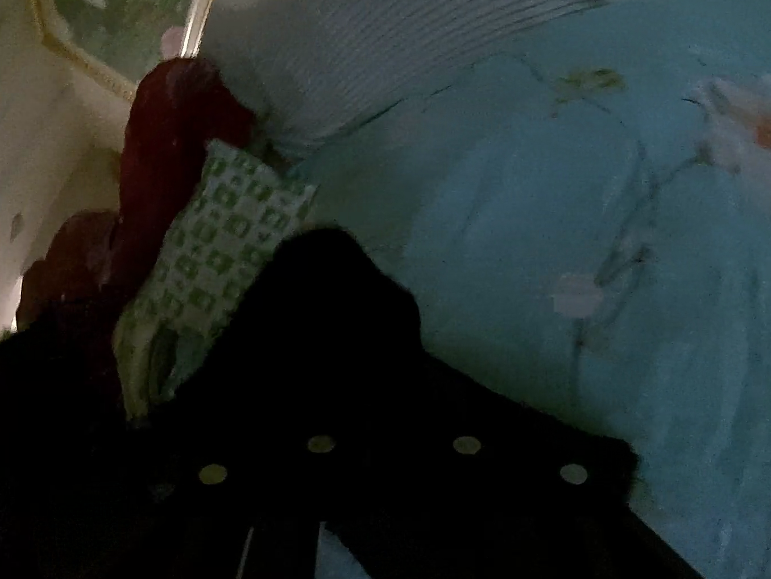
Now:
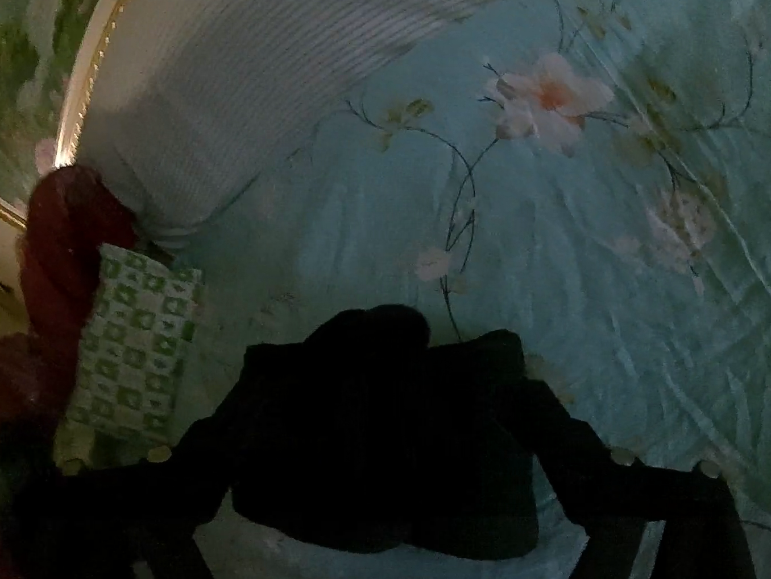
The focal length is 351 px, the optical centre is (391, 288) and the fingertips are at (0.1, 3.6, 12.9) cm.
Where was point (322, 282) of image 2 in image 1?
[437, 254]
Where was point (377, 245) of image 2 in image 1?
[514, 237]
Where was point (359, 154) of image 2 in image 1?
[520, 111]
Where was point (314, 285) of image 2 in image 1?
[426, 253]
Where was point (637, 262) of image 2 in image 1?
out of view
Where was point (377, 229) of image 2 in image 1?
[519, 217]
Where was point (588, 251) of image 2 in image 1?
[756, 378]
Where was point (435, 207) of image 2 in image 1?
[599, 218]
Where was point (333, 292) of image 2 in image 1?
[444, 271]
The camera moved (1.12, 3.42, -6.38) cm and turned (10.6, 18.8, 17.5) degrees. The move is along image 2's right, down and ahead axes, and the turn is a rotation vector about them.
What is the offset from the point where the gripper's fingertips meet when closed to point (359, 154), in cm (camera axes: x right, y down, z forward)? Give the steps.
Same point in image 1: (520, 111)
Lens distortion: too large to triangulate
Estimated depth ~ 33.0 cm
Right of the camera ~ -3.2 cm
Down from the camera ~ -13.3 cm
Offset = (right, down, depth) - fingertips = (-3.2, -13.3, 33.0) - (0.1, 3.6, 12.9) = (-3.3, -16.9, 20.1) cm
Is that point where the fingertips would close? no
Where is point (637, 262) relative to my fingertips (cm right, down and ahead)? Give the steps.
Same point in image 1: out of view, so can't triangulate
Estimated depth ~ 16.6 cm
Right of the camera ~ 14.2 cm
Down from the camera ~ -1.5 cm
Offset = (right, down, depth) - fingertips = (14.2, -1.5, 16.6) - (0.1, 3.6, 12.9) = (14.1, -5.1, 3.7) cm
Is that point where the fingertips would close? no
